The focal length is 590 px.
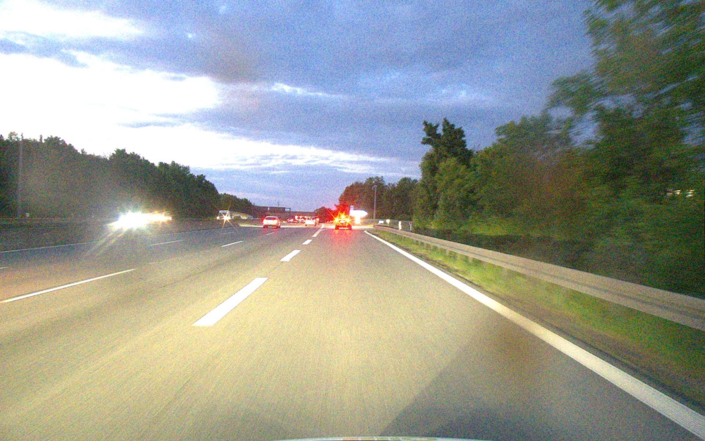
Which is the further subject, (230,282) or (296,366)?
(230,282)

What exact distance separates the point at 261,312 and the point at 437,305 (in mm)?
3002

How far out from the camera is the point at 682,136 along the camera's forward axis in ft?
52.4

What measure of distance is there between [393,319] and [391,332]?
3.04ft

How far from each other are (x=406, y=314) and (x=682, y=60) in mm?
10489

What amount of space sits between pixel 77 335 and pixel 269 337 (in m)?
2.41

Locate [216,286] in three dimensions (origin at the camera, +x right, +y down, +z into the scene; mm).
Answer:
(-3035, 1433, 12730)

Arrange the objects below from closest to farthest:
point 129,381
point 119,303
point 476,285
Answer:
1. point 129,381
2. point 119,303
3. point 476,285

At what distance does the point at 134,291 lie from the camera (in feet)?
38.7

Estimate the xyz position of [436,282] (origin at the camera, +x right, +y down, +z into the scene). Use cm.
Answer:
(180, 144, 1369)

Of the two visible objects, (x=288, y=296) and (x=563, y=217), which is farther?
(x=563, y=217)

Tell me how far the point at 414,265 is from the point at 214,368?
1312 centimetres

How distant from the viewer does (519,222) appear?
24.2 meters

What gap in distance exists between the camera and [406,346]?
6.99 m

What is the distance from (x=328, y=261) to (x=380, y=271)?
3.61m

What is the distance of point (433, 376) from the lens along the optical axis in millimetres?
5703

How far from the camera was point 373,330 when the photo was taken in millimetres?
7918

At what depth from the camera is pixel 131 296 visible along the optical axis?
11.1 m

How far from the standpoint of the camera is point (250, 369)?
19.4 ft

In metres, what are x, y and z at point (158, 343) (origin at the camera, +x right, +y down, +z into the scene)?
(-2.39, 1.44, 7.09)

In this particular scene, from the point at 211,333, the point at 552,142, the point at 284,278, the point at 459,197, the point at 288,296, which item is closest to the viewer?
the point at 211,333

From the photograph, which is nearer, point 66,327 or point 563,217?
point 66,327

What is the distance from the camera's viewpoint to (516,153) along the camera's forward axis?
30.1m
